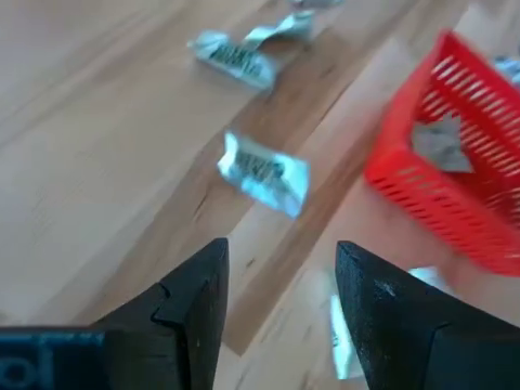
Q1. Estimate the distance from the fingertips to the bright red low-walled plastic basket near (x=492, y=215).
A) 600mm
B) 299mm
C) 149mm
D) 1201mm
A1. C

